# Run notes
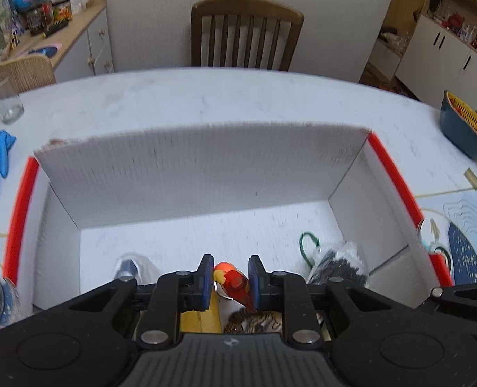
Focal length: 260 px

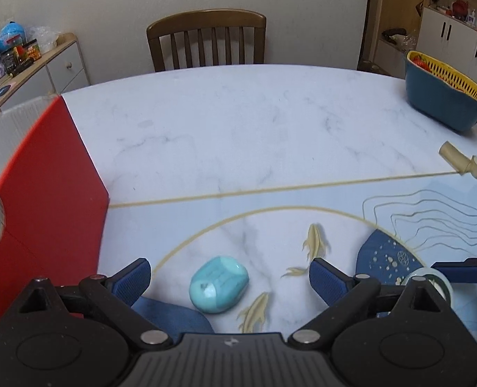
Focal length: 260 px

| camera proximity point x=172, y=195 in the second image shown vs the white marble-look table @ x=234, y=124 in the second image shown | Point x=172, y=195 in the second image shown. |
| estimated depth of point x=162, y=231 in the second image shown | 19.6 centimetres. |
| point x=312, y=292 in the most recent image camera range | 16.1 centimetres. |
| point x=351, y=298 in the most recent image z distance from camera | 7.8 centimetres. |
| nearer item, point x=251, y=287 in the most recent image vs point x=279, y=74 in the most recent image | Point x=251, y=287 in the most recent image. |
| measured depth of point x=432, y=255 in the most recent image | 17.2 centimetres. |
